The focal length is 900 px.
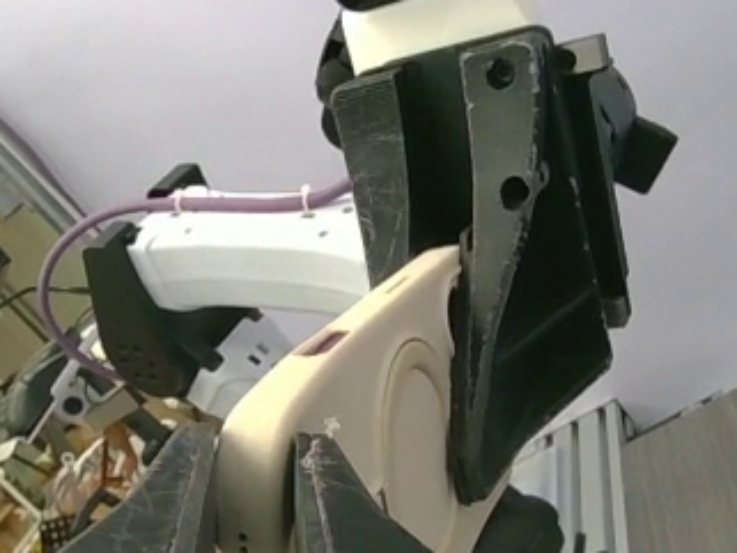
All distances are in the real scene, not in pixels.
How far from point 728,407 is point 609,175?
535 millimetres

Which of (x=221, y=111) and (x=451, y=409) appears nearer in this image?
(x=451, y=409)

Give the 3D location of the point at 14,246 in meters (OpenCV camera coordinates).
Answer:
(-0.365, -0.031, 0.899)

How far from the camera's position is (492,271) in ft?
0.794

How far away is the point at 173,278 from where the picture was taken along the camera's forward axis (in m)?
0.503

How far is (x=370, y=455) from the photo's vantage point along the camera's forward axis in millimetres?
179

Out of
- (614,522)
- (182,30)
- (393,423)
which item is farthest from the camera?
(182,30)

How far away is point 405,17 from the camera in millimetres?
279

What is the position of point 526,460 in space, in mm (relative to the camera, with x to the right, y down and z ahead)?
(156, 183, 903)

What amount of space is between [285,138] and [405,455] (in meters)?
0.652

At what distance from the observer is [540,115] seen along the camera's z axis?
248mm

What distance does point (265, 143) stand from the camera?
83.1cm

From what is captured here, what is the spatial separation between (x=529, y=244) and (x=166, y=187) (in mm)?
322

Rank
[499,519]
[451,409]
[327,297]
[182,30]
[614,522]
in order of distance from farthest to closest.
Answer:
[182,30]
[614,522]
[499,519]
[327,297]
[451,409]

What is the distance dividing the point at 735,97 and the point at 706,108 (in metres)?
0.022

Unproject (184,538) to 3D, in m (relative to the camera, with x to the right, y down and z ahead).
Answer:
(-0.019, 0.027, 0.091)

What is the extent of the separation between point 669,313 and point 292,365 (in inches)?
28.45

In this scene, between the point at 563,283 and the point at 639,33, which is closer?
the point at 563,283

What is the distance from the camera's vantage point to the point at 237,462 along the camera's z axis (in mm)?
137

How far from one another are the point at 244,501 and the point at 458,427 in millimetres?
103

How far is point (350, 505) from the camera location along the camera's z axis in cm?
10.4

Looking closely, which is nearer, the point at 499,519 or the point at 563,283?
the point at 563,283

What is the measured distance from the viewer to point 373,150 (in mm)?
268
